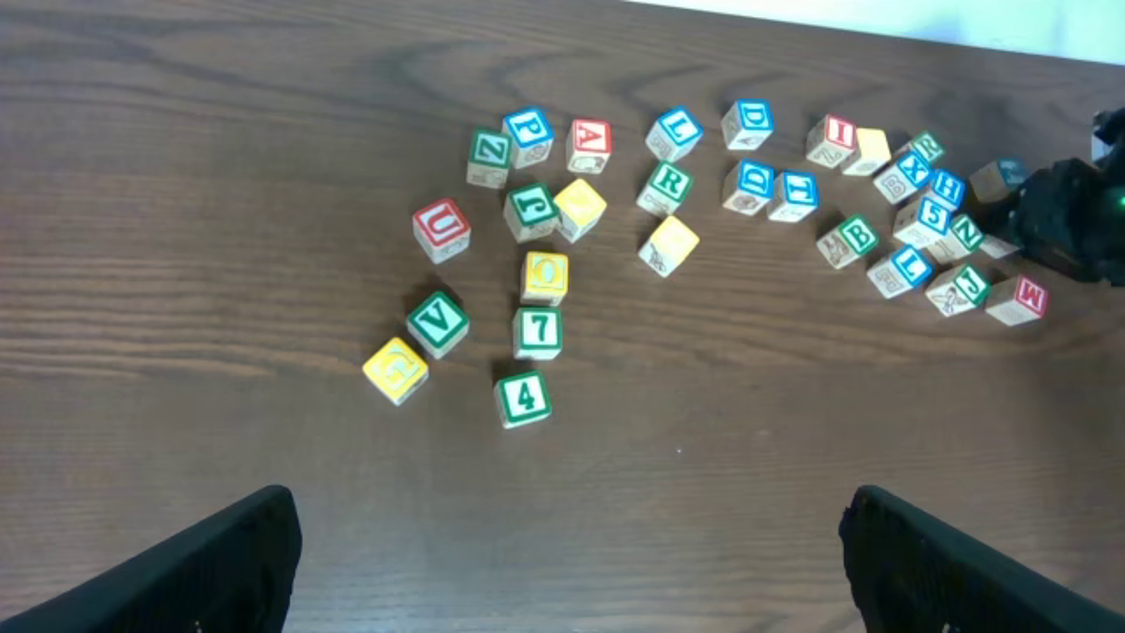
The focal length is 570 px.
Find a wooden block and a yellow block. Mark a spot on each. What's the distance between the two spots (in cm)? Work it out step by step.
Wooden block: at (396, 370), depth ≈ 36.3 cm
Yellow block: at (545, 264), depth ≈ 40.5 cm
Offset in the image plane ≈ 11.7 cm
Depth offset = 40.5 - 36.3 = 4.2 cm
Straight-line distance = sqrt(offset in the image plane^2 + depth offset^2) = sqrt(11.7^2 + 4.2^2) = 12.4 cm
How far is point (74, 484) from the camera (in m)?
0.334
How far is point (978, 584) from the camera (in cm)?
6.4
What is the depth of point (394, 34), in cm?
47.0
